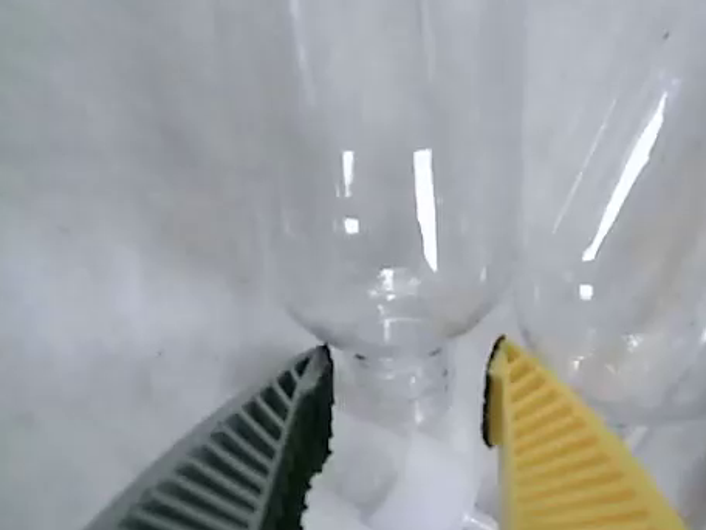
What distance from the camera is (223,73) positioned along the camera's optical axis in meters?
0.12

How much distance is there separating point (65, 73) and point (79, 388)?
0.216 ft

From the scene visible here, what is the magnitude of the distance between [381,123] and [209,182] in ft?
0.12

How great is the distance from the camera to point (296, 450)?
4.21 inches

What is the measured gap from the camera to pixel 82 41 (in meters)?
0.12

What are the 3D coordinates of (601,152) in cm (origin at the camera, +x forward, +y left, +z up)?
(12.9, -4.6, 2.1)

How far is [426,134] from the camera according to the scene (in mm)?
117

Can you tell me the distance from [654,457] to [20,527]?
0.481 feet

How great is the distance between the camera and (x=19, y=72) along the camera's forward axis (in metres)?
0.12

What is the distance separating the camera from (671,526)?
0.278ft

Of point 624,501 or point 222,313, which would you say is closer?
point 624,501

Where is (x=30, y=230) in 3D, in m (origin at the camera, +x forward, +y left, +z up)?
(0.137, 0.062, 0.007)

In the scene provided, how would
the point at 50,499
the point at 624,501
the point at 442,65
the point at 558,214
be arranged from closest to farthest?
the point at 624,501 < the point at 442,65 < the point at 558,214 < the point at 50,499

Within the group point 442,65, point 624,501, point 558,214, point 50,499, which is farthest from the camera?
point 50,499

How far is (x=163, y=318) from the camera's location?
0.14 m

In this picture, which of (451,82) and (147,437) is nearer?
(451,82)

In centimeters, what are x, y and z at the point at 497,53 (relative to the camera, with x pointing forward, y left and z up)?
(11.8, -2.5, 3.6)

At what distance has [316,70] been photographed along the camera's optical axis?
0.12 meters

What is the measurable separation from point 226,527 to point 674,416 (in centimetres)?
10.7

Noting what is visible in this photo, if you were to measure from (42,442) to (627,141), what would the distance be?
5.40 inches

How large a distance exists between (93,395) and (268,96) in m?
0.08

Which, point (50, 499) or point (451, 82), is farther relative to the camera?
point (50, 499)

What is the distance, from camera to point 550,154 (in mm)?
129
